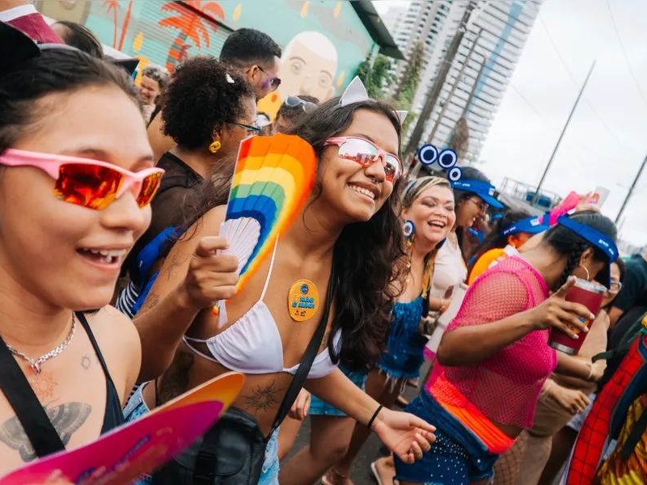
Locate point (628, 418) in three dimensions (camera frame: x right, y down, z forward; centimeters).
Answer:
(144, 83, 237)

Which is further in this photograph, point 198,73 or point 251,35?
point 251,35

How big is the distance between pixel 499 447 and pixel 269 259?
5.12 feet

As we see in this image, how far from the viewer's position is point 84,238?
926 millimetres

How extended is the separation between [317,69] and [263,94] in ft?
46.2

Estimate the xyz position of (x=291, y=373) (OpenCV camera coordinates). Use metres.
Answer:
(-0.12, 0.49, 1.88)

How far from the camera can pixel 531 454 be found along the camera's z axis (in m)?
3.78

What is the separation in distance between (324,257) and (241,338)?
542 millimetres

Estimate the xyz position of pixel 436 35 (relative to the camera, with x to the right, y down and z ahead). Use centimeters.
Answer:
(1653, -3027, 7368)

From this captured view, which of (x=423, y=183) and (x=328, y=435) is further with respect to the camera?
(x=423, y=183)

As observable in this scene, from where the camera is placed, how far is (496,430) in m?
2.47

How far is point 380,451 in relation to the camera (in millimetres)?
4418

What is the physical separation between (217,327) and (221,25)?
12.8 meters

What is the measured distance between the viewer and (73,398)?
106 cm

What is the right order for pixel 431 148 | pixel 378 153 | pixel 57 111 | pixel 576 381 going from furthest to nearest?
pixel 431 148
pixel 576 381
pixel 378 153
pixel 57 111

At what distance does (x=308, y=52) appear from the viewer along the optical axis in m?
16.6

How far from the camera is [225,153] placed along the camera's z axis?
8.65ft

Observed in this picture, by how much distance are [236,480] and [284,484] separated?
4.68ft

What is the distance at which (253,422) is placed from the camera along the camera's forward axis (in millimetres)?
1620

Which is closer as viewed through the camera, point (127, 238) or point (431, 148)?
point (127, 238)

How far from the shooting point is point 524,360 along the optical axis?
95.3 inches

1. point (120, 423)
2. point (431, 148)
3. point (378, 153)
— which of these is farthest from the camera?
point (431, 148)

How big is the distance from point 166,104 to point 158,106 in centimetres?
76
